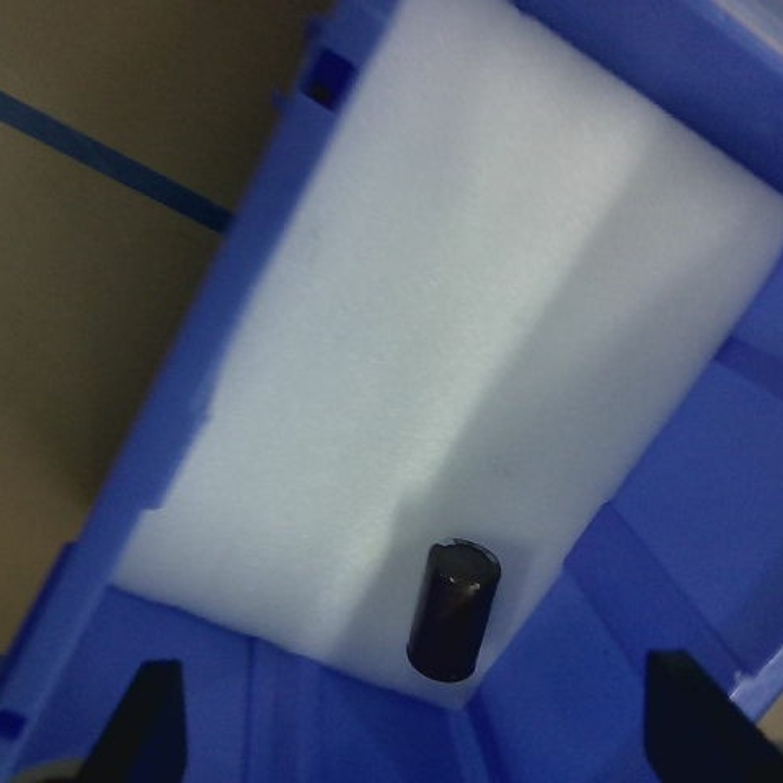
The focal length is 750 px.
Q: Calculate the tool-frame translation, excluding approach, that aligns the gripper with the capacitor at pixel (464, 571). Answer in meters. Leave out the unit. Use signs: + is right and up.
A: (0.038, -0.039)
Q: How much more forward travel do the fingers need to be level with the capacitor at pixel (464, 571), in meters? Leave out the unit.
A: 0.178
